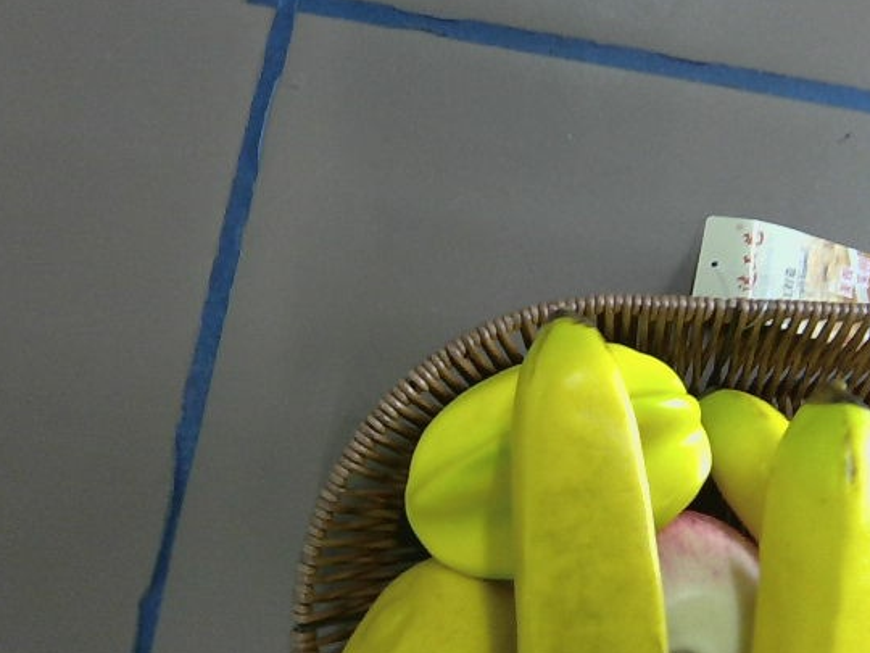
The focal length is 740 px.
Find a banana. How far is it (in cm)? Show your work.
Pixel: (587, 571)
Opposite edges: (513, 506), (650, 501)
Size in the image = sqrt((650 - 513)^2 + (506 - 501)^2) = 137 px
True size ≈ 3.6 cm
Depth = focal length * true size / size in the image = 740 * 3.6 / 137 = 19.4 cm
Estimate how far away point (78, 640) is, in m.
0.298
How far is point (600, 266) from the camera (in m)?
0.308
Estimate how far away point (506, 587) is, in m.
0.232
